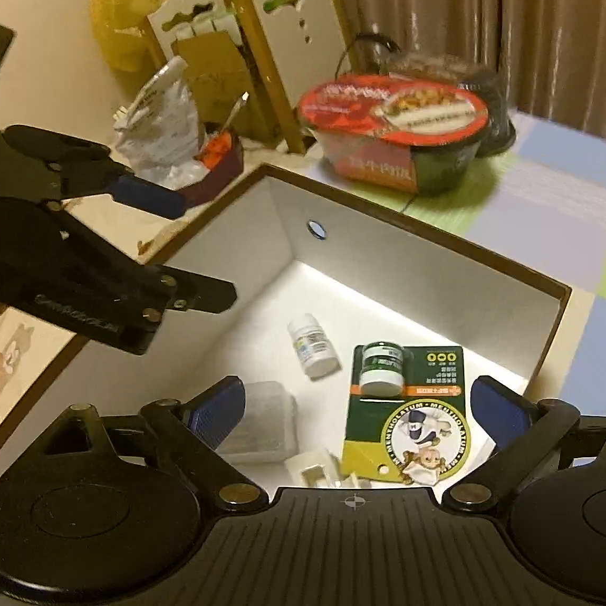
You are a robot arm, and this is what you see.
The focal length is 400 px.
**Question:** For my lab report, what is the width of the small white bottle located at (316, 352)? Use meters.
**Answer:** 0.026 m

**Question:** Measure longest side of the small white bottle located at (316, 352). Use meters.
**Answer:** 0.052 m

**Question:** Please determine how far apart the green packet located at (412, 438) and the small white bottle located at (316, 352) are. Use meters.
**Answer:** 0.096 m

